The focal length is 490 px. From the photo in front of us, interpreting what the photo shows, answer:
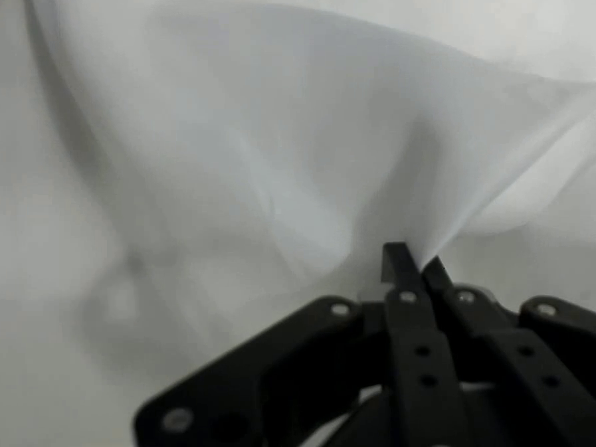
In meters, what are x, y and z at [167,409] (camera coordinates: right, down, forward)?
(-0.023, 0.033, 0.089)

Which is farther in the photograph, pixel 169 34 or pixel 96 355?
pixel 96 355

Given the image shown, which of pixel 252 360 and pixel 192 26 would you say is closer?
pixel 252 360

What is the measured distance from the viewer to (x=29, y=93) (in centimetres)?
26.4

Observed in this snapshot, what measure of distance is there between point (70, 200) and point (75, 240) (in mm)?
22

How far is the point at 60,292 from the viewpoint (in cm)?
27.5

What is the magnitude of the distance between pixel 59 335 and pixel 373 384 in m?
0.213

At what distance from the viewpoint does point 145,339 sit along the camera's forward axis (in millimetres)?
274

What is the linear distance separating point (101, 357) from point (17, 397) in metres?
0.049

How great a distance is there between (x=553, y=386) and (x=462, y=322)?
3.0 cm

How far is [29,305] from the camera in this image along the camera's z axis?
27.5 cm

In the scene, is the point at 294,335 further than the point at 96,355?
No

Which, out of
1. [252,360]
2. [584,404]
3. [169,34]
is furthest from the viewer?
[169,34]

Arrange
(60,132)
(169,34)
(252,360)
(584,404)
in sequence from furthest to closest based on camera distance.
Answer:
(60,132)
(169,34)
(252,360)
(584,404)

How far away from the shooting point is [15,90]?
26.6 cm

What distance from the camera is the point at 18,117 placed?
10.54 inches

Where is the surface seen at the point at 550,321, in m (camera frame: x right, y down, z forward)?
(0.059, 0.023, 0.112)

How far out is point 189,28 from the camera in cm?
22.6

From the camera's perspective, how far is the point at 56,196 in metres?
0.271

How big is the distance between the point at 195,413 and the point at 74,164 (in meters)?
0.217

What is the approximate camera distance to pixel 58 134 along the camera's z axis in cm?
26.6

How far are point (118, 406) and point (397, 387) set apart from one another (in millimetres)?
234

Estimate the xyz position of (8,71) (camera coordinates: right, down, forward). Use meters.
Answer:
(-0.153, -0.081, 0.265)
